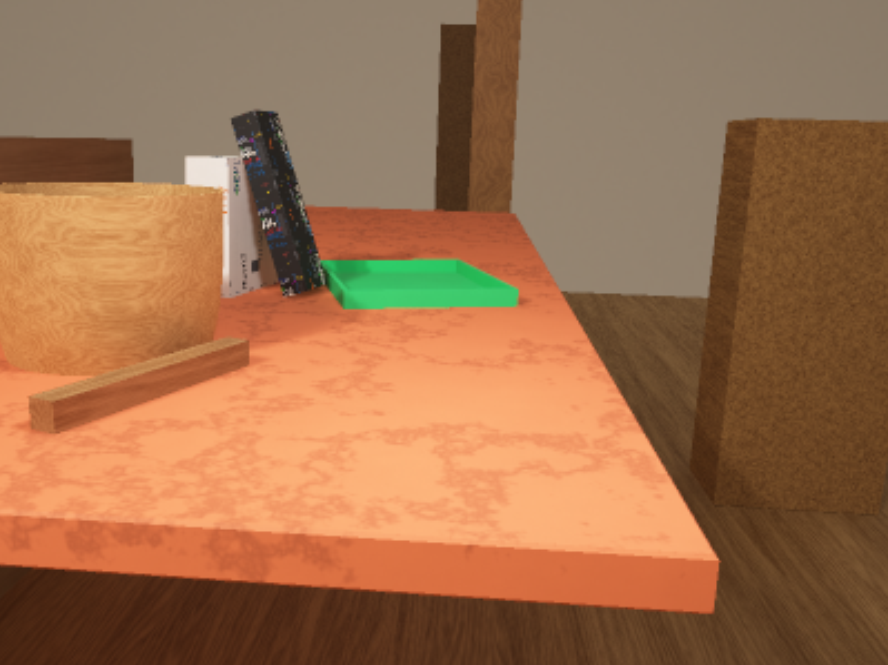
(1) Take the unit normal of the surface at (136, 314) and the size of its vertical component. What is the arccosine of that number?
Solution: 83°
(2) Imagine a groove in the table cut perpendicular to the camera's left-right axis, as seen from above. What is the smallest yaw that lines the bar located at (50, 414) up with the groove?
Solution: 24°
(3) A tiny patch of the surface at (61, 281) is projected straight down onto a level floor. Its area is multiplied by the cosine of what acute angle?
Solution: 86°
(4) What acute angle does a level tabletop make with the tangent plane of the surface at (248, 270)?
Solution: 90°
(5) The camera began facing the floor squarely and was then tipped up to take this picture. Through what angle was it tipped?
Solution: 77°
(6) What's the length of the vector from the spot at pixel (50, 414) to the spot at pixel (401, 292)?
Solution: 463mm
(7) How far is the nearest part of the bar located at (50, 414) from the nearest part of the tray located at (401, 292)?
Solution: 238mm
